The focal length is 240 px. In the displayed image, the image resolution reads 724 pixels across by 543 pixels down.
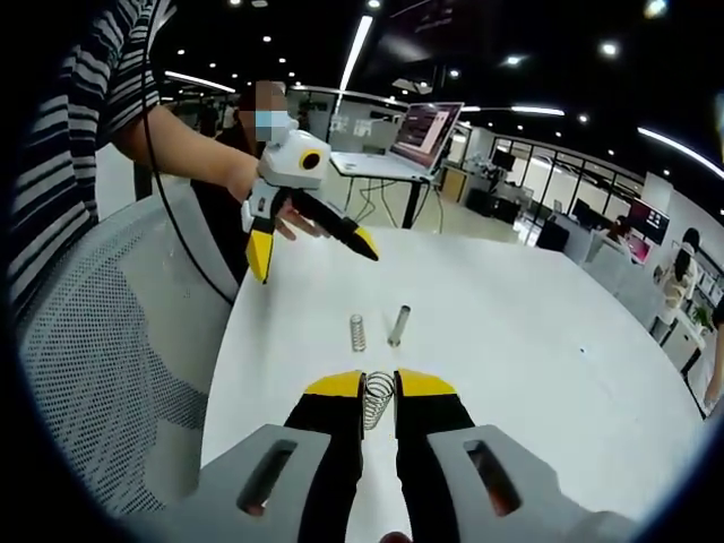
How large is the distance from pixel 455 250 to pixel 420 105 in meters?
0.554

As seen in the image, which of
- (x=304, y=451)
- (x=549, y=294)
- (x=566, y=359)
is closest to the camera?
(x=304, y=451)

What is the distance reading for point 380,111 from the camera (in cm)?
472.3

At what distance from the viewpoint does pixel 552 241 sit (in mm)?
3564

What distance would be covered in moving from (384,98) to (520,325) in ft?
19.238

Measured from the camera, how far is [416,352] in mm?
286

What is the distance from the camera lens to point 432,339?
310 millimetres

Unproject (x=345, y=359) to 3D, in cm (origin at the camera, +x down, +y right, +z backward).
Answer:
(10.3, -3.0, -25.8)

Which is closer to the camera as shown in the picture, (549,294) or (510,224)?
(549,294)

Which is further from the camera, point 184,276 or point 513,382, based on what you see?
point 513,382

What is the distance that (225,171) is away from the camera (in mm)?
249

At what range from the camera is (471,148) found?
16.947ft

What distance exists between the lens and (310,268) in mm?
406

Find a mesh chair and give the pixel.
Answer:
(102, 375)

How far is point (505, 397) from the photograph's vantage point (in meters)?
0.232

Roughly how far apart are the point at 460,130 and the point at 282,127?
6.293m

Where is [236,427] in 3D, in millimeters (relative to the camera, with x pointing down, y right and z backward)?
(144, -122, -155)

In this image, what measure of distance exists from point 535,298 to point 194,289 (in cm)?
64.7
